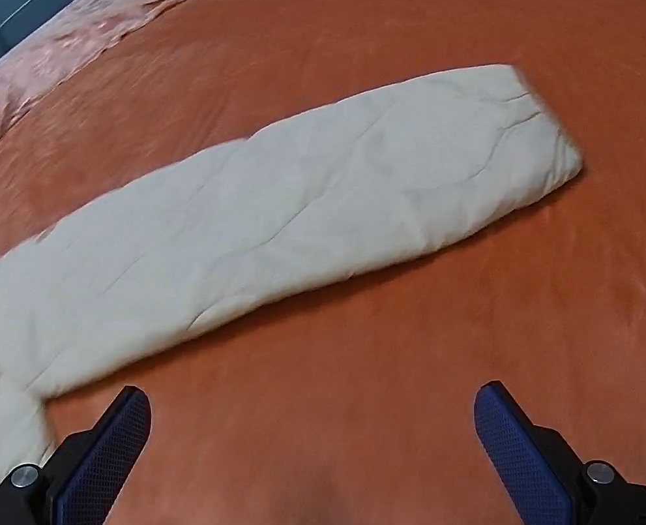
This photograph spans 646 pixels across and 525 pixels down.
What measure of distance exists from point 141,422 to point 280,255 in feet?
0.40

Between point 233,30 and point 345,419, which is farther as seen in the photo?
point 233,30

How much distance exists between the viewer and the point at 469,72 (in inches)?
9.90

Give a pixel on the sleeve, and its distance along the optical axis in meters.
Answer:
(312, 205), 0.223 meters

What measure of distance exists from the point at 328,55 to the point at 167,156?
0.637ft

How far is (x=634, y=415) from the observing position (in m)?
0.12

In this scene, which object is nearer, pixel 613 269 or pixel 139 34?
pixel 613 269

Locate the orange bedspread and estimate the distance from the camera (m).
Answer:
(442, 427), 0.144 m

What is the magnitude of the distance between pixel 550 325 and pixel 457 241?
0.203 ft

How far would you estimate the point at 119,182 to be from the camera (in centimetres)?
36.9

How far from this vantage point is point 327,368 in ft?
0.57

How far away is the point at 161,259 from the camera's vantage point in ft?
0.78

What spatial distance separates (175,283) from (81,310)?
0.08 metres

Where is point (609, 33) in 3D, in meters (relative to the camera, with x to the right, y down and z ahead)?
(0.295, -0.238, 0.287)

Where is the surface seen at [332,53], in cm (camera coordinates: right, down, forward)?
(1.1, -22.1, 38.8)

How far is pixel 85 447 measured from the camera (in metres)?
0.07

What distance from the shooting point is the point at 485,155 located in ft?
0.67

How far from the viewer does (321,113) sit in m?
0.28

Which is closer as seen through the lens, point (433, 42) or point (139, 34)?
point (433, 42)
